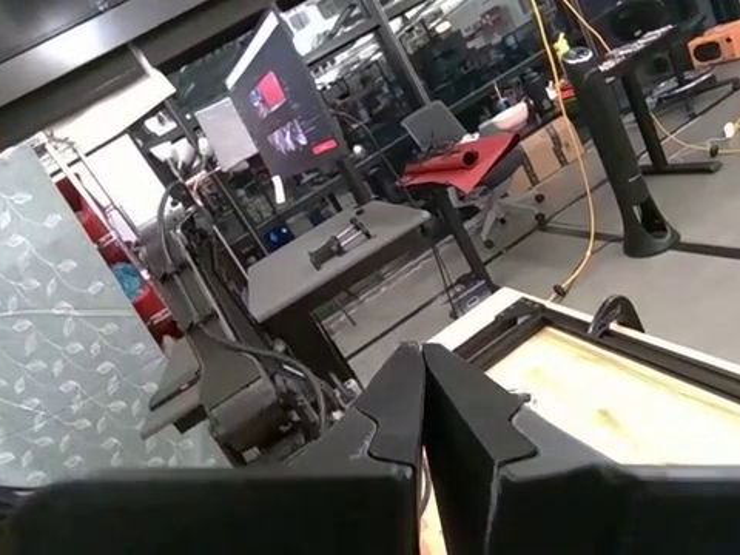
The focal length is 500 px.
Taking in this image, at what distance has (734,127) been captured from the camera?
2.969 metres

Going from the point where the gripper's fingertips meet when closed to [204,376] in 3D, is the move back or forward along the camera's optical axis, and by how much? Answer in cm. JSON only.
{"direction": "forward", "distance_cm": 34.3}

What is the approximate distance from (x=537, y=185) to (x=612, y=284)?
1637 mm

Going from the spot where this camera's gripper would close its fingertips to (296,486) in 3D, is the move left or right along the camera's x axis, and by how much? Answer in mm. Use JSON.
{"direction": "left", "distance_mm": 18}

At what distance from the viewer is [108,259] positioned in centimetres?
213.1

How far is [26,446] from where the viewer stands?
2026 mm

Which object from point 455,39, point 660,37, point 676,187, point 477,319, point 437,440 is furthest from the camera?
point 455,39

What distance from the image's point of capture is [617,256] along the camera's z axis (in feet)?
8.054

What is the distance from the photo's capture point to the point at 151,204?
2.669m

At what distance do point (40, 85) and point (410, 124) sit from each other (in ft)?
7.352

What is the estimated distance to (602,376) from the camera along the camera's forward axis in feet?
1.940

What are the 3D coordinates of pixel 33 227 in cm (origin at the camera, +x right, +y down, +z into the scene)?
(-128.7, -19.2, 192.0)

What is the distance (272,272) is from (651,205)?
1902 mm

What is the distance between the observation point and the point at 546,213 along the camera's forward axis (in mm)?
3389

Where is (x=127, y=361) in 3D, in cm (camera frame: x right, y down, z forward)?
(-100.7, 34.8, 208.5)

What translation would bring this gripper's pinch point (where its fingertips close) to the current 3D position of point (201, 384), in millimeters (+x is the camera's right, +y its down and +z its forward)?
(-164, 77, 341)

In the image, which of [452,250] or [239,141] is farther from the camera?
[452,250]

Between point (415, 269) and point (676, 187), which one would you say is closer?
point (676, 187)

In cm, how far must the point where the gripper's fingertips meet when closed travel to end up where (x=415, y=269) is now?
370.6

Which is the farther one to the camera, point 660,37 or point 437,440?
point 660,37

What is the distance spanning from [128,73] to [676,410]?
343.1 cm

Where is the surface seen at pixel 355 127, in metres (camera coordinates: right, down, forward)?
(-0.102, -1.048, 3.488)

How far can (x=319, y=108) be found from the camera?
3.401ft

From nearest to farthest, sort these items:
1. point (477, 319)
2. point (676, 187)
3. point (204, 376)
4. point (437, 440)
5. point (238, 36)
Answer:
point (437, 440) → point (204, 376) → point (477, 319) → point (676, 187) → point (238, 36)

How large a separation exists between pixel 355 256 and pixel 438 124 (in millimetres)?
2484

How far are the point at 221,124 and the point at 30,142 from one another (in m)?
1.188

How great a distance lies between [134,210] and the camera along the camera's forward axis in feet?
8.580
